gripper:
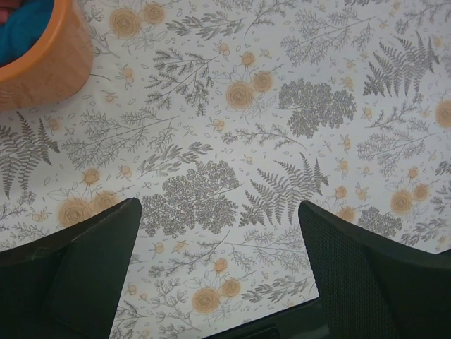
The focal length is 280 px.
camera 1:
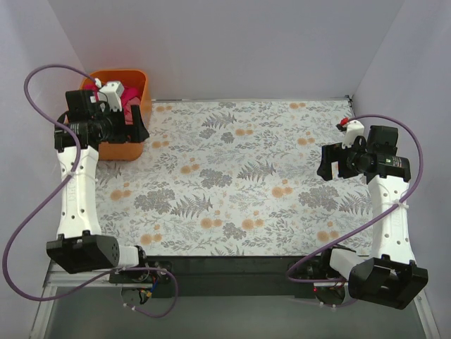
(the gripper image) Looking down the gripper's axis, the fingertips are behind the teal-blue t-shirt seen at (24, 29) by 227 mm.
